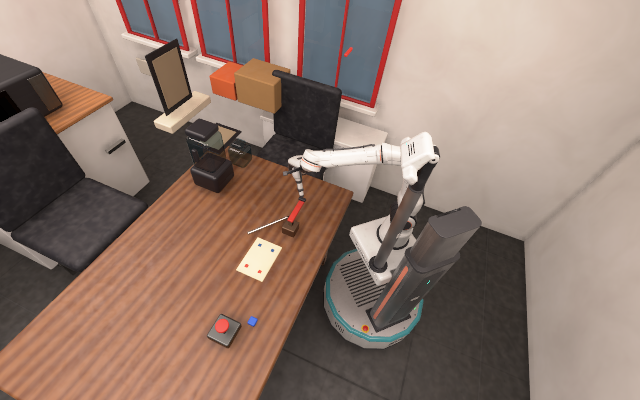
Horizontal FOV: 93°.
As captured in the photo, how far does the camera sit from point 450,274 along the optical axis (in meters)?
2.367

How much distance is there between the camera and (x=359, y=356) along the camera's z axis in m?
1.936

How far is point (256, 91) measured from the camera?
2.039 meters

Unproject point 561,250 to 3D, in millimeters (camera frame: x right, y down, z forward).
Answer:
(1661, 347, 2092)

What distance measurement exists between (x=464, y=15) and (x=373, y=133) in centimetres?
91.8

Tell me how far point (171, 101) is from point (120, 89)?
175.6 centimetres

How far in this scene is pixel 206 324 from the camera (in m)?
1.252

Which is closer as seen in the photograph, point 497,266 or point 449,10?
point 449,10

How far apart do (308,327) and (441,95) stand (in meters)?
1.783

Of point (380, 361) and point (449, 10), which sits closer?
point (449, 10)

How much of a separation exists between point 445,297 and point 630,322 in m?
0.989

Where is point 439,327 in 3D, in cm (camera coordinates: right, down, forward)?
(82.4, 87.9, 209.8)

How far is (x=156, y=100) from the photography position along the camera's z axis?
3.221 meters

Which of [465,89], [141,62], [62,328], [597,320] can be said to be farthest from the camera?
[141,62]

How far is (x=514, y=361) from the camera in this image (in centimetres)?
199.9

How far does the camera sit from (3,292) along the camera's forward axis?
1994 millimetres

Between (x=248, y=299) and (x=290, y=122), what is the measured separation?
4.477 feet

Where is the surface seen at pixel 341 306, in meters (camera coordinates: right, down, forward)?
(0.132, 0.654, 1.867)

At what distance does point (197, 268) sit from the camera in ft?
4.604

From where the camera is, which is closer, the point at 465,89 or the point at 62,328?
the point at 62,328

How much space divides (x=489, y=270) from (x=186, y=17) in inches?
122.35

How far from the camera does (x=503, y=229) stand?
8.609ft

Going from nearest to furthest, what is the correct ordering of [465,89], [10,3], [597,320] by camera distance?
[597,320] → [465,89] → [10,3]
